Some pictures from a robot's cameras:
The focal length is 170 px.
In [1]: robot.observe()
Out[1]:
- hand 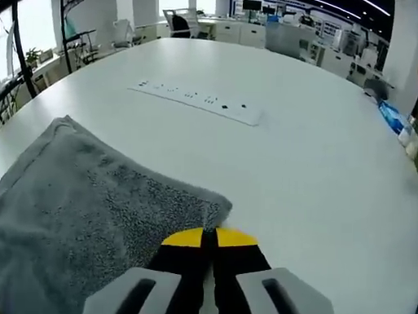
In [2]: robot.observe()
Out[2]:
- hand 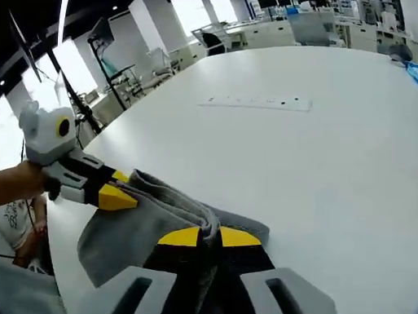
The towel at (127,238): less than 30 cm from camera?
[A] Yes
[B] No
A
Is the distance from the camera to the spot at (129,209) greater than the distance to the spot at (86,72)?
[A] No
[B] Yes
A
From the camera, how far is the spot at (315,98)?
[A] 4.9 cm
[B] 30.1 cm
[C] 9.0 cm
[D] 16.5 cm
B
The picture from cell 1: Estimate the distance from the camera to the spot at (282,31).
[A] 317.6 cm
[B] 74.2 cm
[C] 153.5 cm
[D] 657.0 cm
C
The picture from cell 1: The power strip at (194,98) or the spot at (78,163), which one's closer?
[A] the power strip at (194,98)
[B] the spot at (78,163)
B
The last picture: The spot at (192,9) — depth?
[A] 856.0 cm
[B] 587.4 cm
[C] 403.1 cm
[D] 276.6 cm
C
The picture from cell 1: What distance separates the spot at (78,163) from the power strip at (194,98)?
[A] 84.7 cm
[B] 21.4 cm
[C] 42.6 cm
B
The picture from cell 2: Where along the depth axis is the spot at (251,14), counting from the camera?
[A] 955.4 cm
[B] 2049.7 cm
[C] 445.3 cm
C
